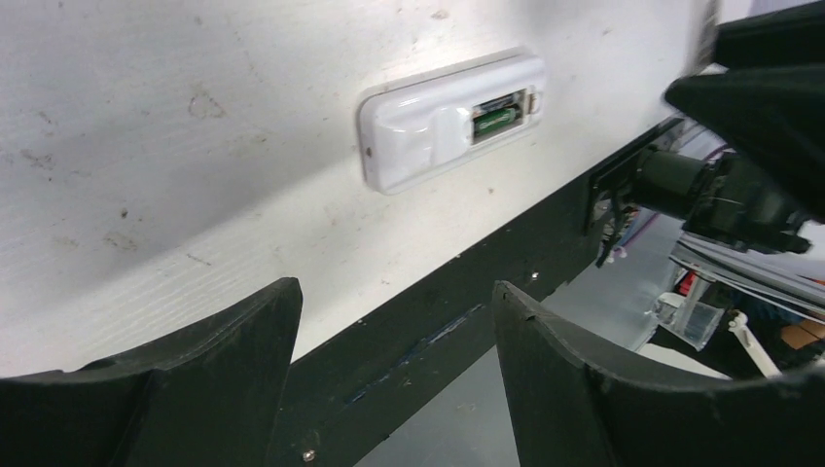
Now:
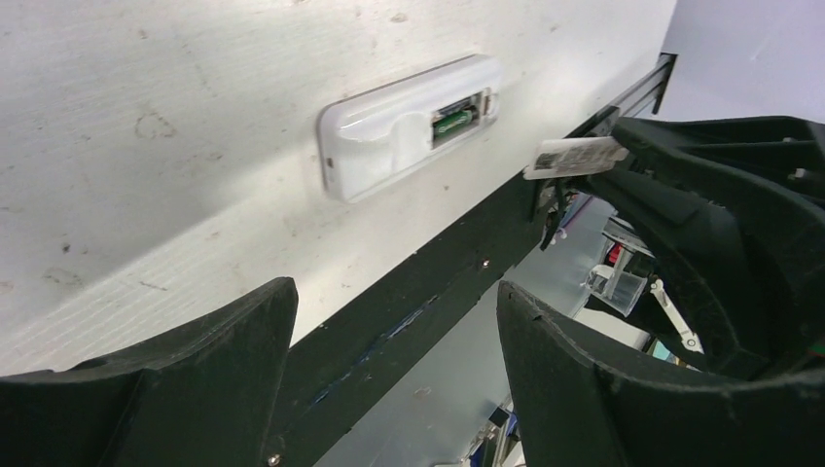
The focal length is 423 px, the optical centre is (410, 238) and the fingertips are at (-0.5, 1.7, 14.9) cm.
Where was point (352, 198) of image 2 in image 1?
[389, 188]
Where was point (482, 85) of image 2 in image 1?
[525, 83]
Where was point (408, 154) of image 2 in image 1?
[447, 148]
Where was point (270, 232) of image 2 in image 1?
[311, 218]
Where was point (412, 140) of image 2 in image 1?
[452, 134]
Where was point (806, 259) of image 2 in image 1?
out of view
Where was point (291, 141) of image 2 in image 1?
[332, 129]
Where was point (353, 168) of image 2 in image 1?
[391, 159]
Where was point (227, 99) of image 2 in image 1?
[272, 85]
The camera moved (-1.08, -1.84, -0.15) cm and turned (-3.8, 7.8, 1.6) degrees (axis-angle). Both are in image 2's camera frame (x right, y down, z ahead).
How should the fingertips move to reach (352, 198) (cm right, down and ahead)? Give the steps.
In image 1: (389, 188)
Lens distortion: small
Without the rotation = (389, 188) rotated by (3.8, -7.8, -1.6) degrees = (328, 160)
Parallax in y = 160 - 198 = -38 px
Pixels from centre = 160 - 238 = -78 px
Depth = (focal length * move down - pixels from centre * move ahead) / parallax = (423 * (-1.84) - (-78) * (-0.15)) / (-38) = (-778.32 - 11.7) / (-38) = -790.02 / (-38) = 20.8 cm
Right of the camera = (x - centre x) * depth / focal length = (352 - 410) * 20.8 / 423 = -2.9 cm
Down from the camera = (y - centre y) * depth / focal length = (198 - 238) * 20.8 / 423 = -2.0 cm
From the fingertips = (right, down, depth) - fingertips = (-2.9, -2.0, 20.8) - (-0.5, 1.7, 14.9) = (-2.4, -3.7, 5.9) cm
Would closing now pinch that exact spot? no
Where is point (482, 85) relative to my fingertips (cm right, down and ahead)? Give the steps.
In image 1: (525, 83)
Lens distortion: small
Without the rotation = (525, 83) rotated by (3.8, -7.8, -1.6) degrees = (463, 53)
Parallax in y = 53 - 85 = -32 px
Pixels from centre = 53 - 238 = -185 px
Depth = (focal length * move down - pixels from centre * move ahead) / parallax = (423 * (-1.84) - (-185) * (-0.15)) / (-32) = (-778.32 - 27.75) / (-32) = -806.07 / (-32) = 25.2 cm
Right of the camera = (x - centre x) * depth / focal length = (482 - 410) * 25.2 / 423 = 4.3 cm
Down from the camera = (y - centre y) * depth / focal length = (85 - 238) * 25.2 / 423 = -9.1 cm
From the fingertips = (right, down, depth) - fingertips = (4.3, -9.1, 25.2) - (-0.5, 1.7, 14.9) = (4.8, -10.8, 10.3) cm
Would closing now pinch that exact spot? no
